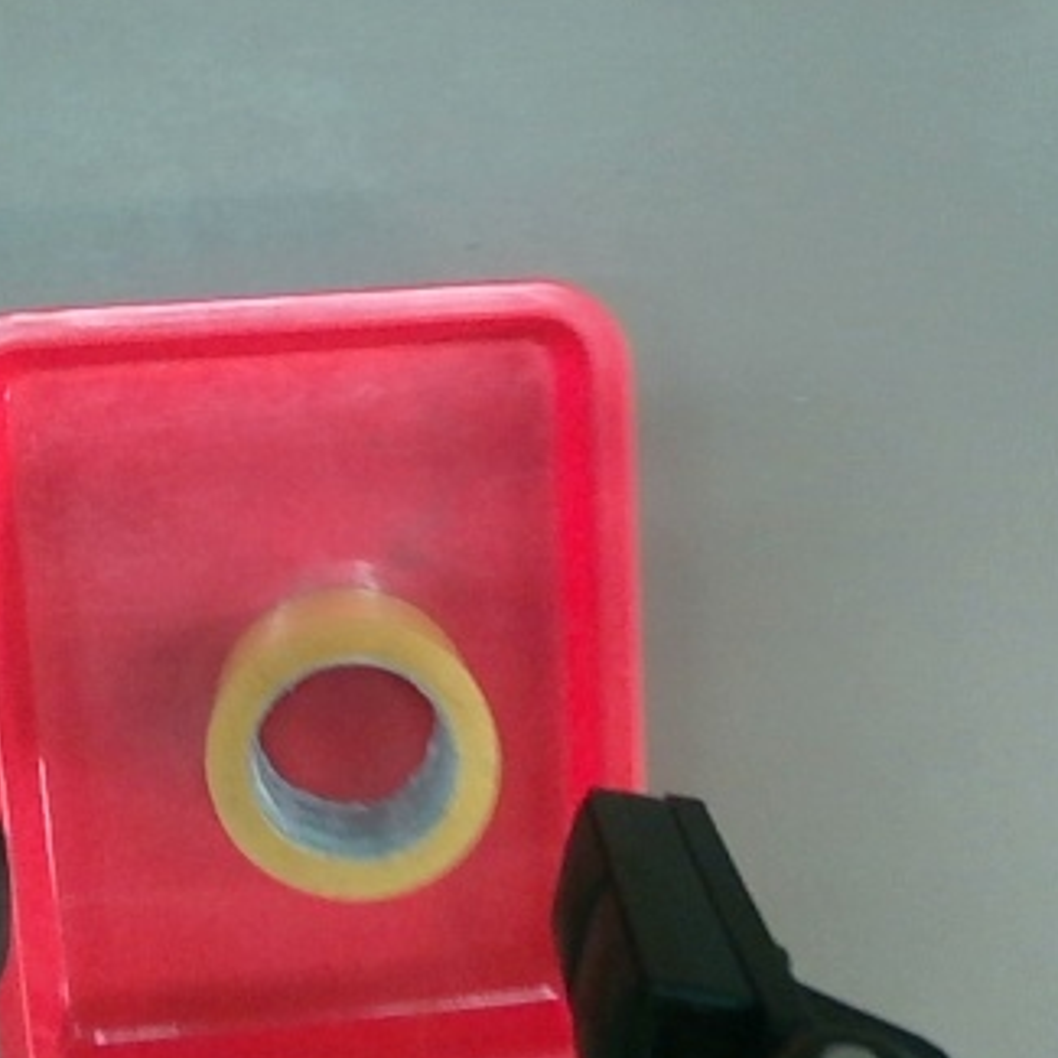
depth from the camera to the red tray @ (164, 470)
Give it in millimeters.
The red tray @ (164, 470) sits about 503 mm away.
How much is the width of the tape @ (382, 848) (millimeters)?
Around 110 mm, I'd say.
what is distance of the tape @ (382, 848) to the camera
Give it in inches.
Depth: 19.4 in.
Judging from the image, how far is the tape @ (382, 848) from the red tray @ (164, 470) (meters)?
Roughly 0.172 m.
